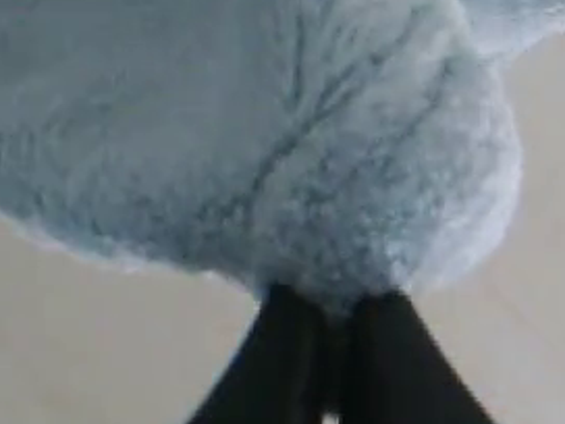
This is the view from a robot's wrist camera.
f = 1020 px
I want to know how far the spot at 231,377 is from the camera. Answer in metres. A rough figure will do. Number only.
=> 0.09
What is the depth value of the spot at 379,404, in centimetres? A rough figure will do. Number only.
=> 9
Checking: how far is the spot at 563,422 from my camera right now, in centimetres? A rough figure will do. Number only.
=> 33
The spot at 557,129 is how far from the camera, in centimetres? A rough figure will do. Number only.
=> 30
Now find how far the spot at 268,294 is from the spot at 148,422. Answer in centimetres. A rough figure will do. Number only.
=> 20
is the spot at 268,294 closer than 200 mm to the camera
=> Yep.
